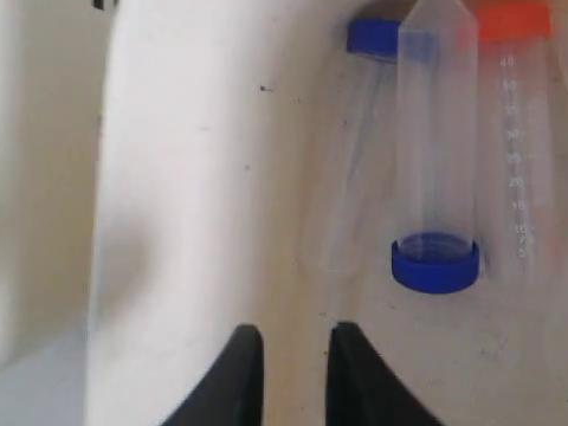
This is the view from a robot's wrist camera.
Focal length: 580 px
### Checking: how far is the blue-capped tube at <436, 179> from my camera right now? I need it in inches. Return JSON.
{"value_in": 9.5}

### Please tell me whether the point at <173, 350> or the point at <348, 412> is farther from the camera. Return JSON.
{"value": "point at <173, 350>"}

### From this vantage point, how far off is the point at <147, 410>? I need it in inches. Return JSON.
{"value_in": 7.0}

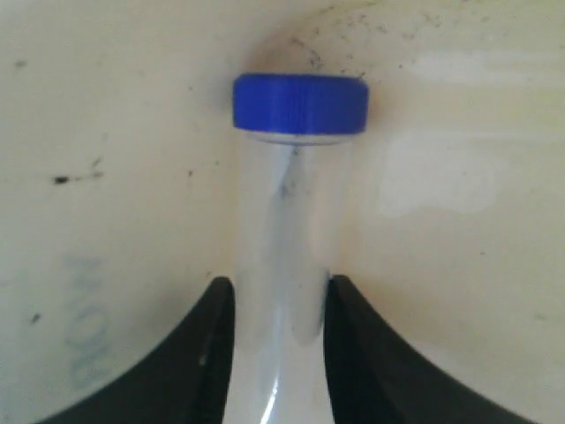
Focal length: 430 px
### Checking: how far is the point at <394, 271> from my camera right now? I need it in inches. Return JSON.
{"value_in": 4.8}

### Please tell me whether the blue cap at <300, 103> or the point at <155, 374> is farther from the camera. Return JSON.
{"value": "blue cap at <300, 103>"}

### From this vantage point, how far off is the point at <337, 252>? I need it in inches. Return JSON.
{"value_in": 4.9}

